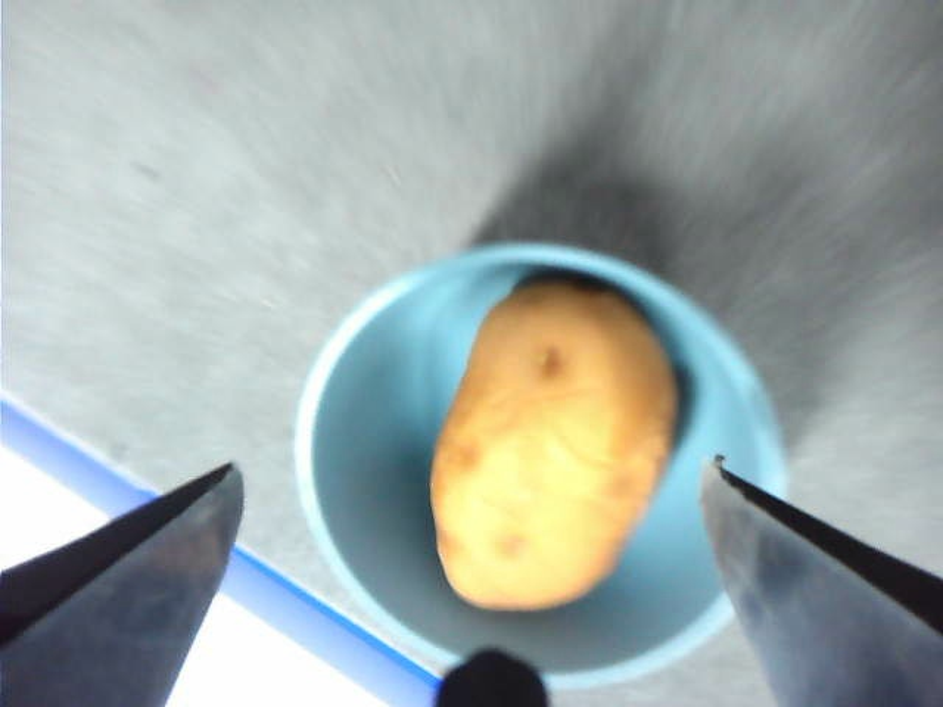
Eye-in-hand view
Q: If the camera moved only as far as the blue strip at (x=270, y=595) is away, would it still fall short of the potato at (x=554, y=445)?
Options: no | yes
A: no
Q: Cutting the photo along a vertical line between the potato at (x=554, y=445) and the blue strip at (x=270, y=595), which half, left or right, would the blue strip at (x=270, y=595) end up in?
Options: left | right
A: left
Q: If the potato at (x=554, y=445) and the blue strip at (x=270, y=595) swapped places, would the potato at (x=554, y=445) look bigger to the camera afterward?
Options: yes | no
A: no
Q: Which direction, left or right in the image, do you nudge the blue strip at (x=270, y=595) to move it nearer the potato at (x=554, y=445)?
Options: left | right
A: right
